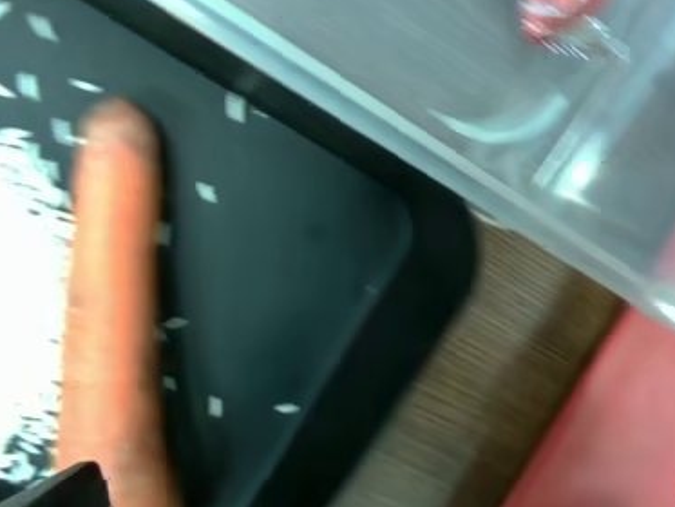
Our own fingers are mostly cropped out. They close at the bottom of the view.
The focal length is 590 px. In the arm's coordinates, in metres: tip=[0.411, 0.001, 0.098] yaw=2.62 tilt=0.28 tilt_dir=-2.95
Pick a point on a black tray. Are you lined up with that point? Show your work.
Black tray: at (319, 267)
Spot straight below the gripper: (329, 300)
Gap right in the picture ~ -0.003 m
Gap up in the picture ~ 0.011 m
Picture right, in the arm's axes = (cos(yaw), sin(yaw)) = (cos(2.62), sin(2.62)) = (-0.867, 0.498)
Picture up, in the arm's axes = (-sin(yaw), cos(yaw)) = (-0.498, -0.867)
Move = gap right * picture right + gap up * picture up = -0.003 * (-0.867, 0.498) + 0.011 * (-0.498, -0.867) = (-0.003, -0.011) m
New position = tip + move = (0.411, 0.001) + (-0.003, -0.011) = (0.408, -0.010) m
Length of the move = sqrt((-0.003)**2 + (-0.011)**2) = 0.011 m
Lined up (within 0.02 m)? 0.011 < 0.02, so yes
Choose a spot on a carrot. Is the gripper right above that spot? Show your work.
Carrot: at (111, 402)
Spot straight below the gripper: (329, 300)
Gap right in the picture ~ -0.063 m
Gap up in the picture ~ -0.019 m
Picture right, in the arm's axes = (cos(yaw), sin(yaw)) = (cos(2.62), sin(2.62)) = (-0.867, 0.498)
Picture up, in the arm's axes = (-sin(yaw), cos(yaw)) = (-0.498, -0.867)
Move = gap right * picture right + gap up * picture up = -0.063 * (-0.867, 0.498) + (-0.019) * (-0.498, -0.867) = (0.064, -0.015) m
New position = tip + move = (0.411, 0.001) + (0.064, -0.015) = (0.475, -0.014) m
Length of the move = sqrt(0.064**2 + (-0.015)**2) = 0.066 m
Lined up (within 0.02 m)? 0.066 >= 0.02, so no
